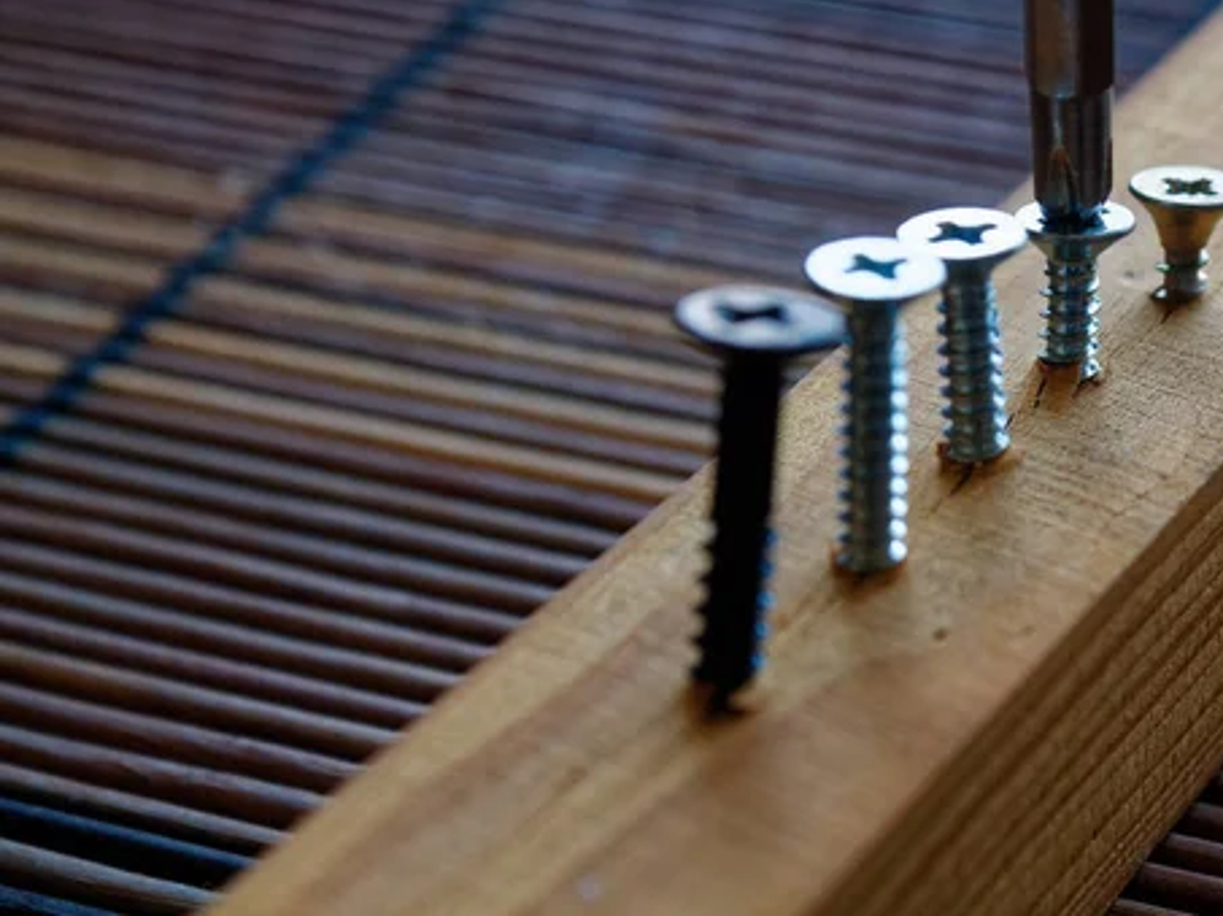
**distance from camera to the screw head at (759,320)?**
About 217 mm from the camera.

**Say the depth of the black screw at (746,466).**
Depth: 219 mm.

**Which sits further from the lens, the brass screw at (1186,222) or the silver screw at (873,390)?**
The brass screw.

